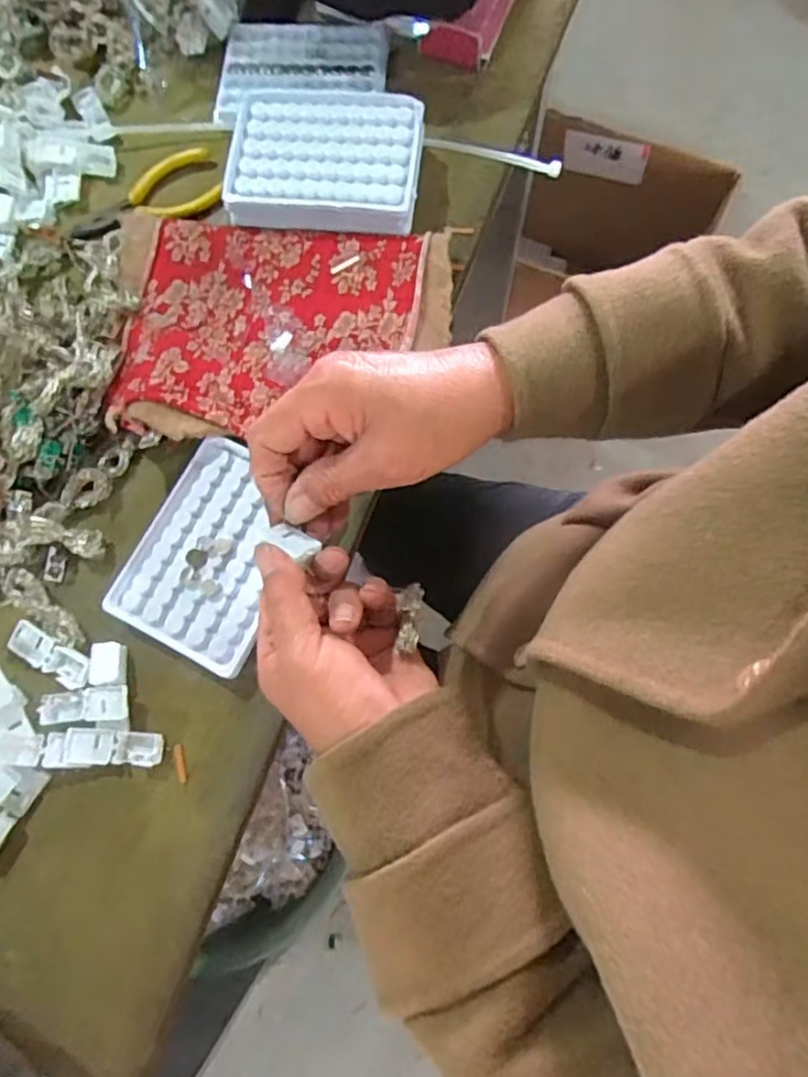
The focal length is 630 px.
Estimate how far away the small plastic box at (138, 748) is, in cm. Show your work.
Edges: (114, 751), (164, 750)
Real span across the view ≈ 3.0 cm
Span in pixels = sqrt((164 - 114)^2 + (751 - 750)^2) = 50 px
Distance from the camera = focal length * real span / span in pixels = 630 * 3.0 / 50 = 37.8 cm
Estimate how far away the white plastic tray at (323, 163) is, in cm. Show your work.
Edges: (226, 163), (420, 163)
Real span across the view ≈ 13.7 cm
Span in pixels = 420 - 226 = 194 px
Distance from the camera = focal length * real span / span in pixels = 630 * 13.7 / 194 = 44.5 cm
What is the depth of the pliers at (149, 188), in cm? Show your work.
Edges: (69, 230), (221, 199)
Real span across the view ≈ 11.5 cm
Span in pixels = sqrt((221 - 69)^2 + (230 - 199)^2) = 155 px
Distance from the camera = focal length * real span / span in pixels = 630 * 11.5 / 155 = 46.7 cm
